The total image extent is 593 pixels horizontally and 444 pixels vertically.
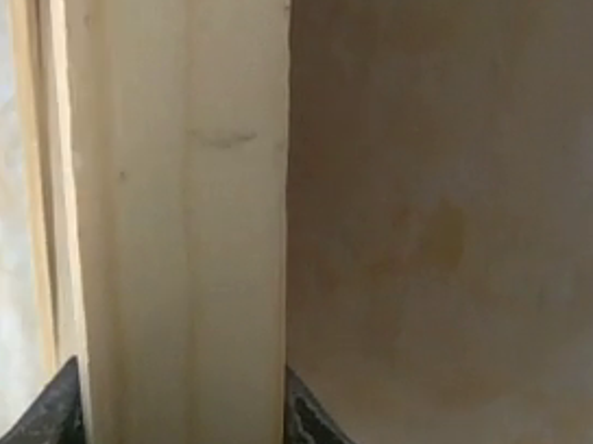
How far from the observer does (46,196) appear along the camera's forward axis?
1.470 ft

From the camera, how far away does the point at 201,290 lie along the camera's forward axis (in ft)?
0.315

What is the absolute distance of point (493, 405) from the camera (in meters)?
0.250

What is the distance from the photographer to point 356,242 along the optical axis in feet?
0.915

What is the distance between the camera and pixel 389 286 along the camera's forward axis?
271 millimetres

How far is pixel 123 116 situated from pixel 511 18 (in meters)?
0.150

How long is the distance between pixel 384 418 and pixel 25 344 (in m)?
0.295

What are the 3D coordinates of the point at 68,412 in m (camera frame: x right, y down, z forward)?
(-0.028, 0.023, 0.112)

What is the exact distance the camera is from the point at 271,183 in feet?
0.310

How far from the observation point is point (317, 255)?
0.295 m

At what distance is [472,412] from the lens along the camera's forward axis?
0.256 m

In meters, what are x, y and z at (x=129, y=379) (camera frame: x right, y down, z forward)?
(-0.018, 0.017, 0.097)

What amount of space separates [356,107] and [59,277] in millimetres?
240

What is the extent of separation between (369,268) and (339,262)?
0.043 feet

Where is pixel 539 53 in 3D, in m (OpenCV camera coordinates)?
(0.054, -0.038, 0.217)

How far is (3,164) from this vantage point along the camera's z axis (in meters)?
0.488

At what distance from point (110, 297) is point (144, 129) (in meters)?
0.018
